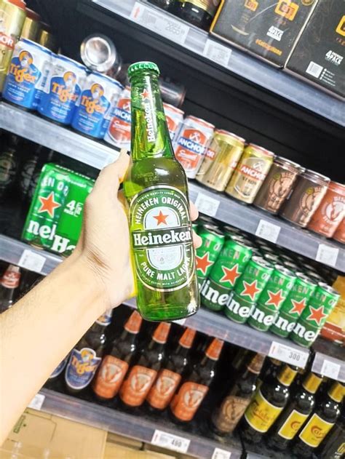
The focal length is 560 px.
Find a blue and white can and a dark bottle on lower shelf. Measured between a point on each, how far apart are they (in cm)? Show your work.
Blue and white can: pixel (62, 89), depth ≈ 112.5 cm
Dark bottle on lower shelf: pixel (294, 414), depth ≈ 132.3 cm
Difference in the image plane ≈ 87.6 cm
Depth difference = 132.3 - 112.5 = 19.8 cm
Straight-line distance = √(difference in the image plane² + depth difference²) = √(87.6² + 19.8²) = 89.8 cm
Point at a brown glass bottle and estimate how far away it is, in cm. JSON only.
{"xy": [118, 360], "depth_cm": 128.6}
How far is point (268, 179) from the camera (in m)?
1.219
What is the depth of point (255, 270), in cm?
120.7
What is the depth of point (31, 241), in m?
1.175
